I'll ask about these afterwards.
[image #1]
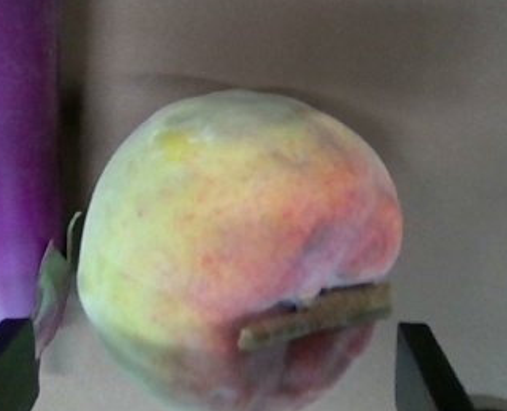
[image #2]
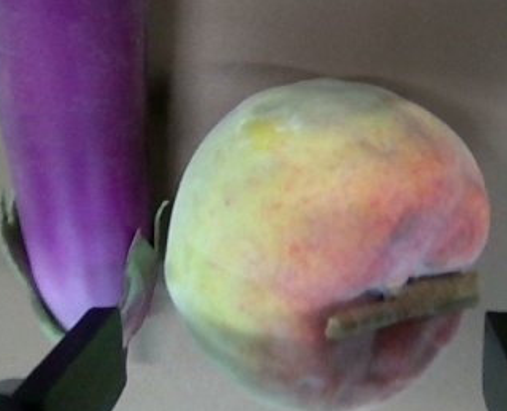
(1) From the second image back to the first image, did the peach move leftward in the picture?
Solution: yes
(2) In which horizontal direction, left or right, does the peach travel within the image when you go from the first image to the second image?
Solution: right
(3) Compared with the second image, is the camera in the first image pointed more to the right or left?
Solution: right
